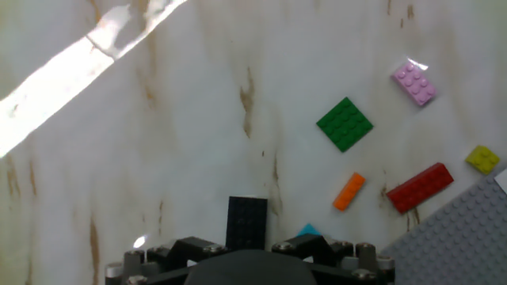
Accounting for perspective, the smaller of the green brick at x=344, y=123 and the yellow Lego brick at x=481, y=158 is the yellow Lego brick.
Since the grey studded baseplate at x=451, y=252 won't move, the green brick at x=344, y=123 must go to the right in the image to meet it.
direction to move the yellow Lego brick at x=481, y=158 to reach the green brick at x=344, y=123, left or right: left
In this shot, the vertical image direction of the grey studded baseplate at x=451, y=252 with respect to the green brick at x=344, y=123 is down.
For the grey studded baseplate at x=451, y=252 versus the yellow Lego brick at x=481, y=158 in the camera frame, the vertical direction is down.
